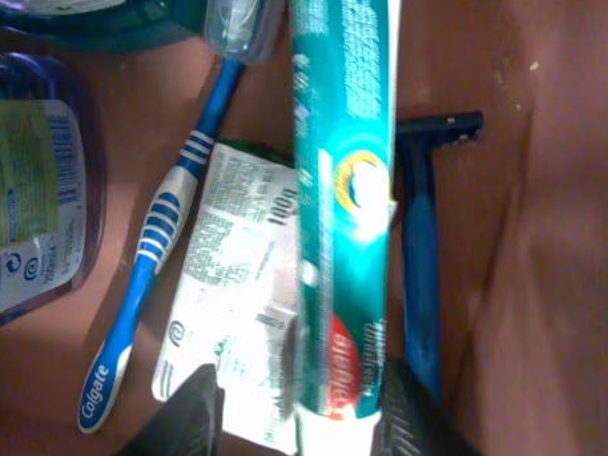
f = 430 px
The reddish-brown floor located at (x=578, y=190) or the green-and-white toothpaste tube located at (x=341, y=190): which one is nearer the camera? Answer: the green-and-white toothpaste tube
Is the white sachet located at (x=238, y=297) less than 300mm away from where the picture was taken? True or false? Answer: true
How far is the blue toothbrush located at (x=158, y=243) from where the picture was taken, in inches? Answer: 6in
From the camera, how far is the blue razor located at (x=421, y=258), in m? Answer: 0.13m
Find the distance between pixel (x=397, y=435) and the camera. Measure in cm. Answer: 7cm
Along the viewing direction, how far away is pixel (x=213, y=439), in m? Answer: 0.08m
